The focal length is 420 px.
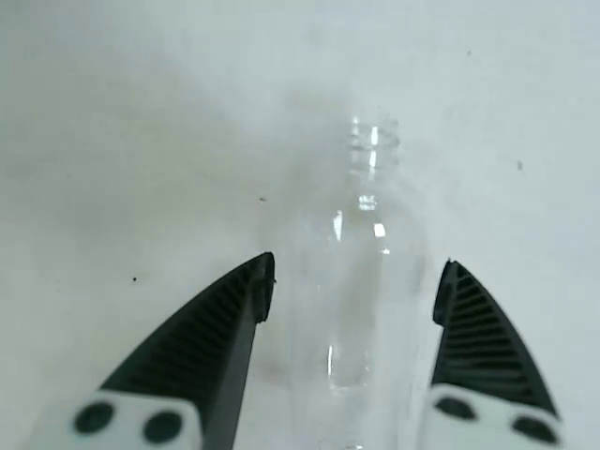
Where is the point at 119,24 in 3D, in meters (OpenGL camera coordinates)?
(-0.059, 0.063, -0.133)

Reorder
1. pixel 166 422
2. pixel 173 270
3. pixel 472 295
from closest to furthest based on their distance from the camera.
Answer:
1. pixel 166 422
2. pixel 472 295
3. pixel 173 270

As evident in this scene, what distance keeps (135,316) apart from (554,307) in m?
0.16

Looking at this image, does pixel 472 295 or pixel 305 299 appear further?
pixel 305 299

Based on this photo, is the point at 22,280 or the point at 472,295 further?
the point at 22,280

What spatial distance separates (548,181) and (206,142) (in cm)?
12.0

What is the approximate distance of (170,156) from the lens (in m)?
0.14

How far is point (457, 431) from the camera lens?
0.232ft

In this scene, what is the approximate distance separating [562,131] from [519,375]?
0.10 metres

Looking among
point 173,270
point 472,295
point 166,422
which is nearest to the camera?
point 166,422

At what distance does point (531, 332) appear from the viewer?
0.544ft

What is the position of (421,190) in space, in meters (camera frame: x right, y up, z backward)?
(0.040, 0.012, -0.149)

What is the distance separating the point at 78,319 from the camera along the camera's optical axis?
0.526 feet

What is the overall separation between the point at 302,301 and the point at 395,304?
0.04 metres

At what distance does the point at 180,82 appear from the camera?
0.451ft

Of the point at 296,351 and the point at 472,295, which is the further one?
the point at 296,351

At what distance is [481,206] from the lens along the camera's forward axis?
15.1 cm

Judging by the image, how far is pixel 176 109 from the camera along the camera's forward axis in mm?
140

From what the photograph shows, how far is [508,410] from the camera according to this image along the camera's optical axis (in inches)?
2.96

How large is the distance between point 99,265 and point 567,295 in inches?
6.89

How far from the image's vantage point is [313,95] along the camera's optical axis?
0.458 ft

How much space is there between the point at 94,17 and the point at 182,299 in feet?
0.32

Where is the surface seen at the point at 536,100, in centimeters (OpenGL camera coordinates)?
(7.7, 4.2, -14.1)
